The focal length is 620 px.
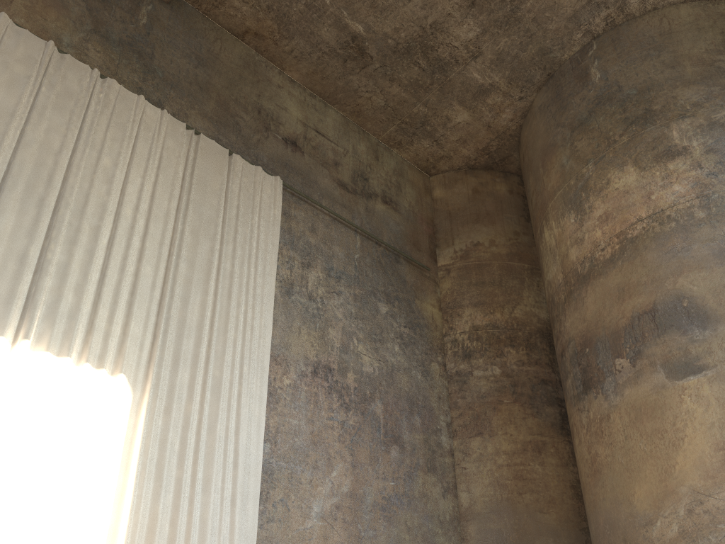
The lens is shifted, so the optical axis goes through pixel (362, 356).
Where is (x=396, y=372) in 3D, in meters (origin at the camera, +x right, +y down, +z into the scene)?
(0.58, 0.28, 10.52)

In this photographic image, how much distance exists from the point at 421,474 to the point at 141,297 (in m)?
5.09

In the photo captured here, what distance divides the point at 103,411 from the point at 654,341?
6.97 m

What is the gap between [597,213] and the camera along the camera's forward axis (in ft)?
32.3

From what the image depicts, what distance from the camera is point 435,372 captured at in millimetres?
11285

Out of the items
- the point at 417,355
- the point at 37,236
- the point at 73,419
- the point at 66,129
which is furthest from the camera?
the point at 417,355

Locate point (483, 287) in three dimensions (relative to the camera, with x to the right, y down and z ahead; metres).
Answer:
(2.38, -1.35, 12.22)

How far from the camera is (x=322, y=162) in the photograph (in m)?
11.4

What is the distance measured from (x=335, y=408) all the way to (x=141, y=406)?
3.08 metres

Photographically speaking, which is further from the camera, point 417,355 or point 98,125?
point 417,355

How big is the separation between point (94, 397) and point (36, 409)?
0.59 metres

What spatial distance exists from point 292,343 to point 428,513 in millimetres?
3410

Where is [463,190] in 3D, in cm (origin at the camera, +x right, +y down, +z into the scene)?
(219, -359, 1351)

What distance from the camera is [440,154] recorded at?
1342cm

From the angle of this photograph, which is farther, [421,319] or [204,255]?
[421,319]

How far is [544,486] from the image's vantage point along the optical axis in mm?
10259

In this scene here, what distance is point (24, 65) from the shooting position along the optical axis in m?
7.62

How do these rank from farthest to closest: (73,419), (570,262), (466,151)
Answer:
1. (466,151)
2. (570,262)
3. (73,419)

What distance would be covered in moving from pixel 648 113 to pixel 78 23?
28.2 ft

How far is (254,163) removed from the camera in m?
10.1

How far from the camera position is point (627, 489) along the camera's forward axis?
8202 mm

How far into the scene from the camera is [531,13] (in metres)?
10.7
